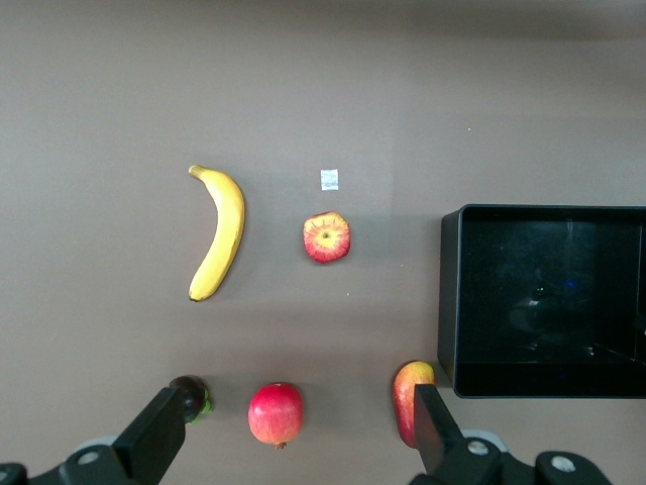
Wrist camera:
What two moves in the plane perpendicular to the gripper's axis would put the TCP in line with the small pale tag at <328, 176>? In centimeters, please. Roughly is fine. 1 cm to the right and 13 cm up.
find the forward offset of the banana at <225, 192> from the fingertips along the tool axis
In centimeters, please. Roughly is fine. 38 cm.
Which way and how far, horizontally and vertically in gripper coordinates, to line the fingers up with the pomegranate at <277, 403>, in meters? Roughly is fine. 0.06 m to the left and 0.18 m down.
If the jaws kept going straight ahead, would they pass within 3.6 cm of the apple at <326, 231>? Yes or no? No.
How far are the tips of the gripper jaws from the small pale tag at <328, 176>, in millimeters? 434 mm.
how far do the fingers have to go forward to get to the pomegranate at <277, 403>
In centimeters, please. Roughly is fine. 34 cm.
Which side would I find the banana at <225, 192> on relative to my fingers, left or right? Left.
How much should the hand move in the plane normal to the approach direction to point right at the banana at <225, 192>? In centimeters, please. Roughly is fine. 13 cm to the left and 10 cm up.
